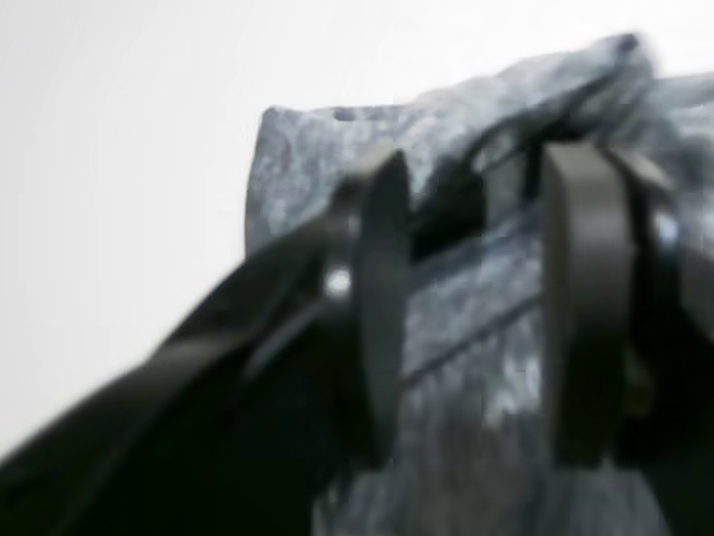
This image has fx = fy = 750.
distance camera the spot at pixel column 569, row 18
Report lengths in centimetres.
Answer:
18.4 cm.
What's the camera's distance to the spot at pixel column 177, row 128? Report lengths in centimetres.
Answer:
25.6 cm.
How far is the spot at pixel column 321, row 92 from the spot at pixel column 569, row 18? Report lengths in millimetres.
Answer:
77 mm.
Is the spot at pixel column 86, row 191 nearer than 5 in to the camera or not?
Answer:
No.
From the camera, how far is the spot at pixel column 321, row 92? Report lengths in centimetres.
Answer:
22.6 cm.
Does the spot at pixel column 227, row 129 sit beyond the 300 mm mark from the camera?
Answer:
No.
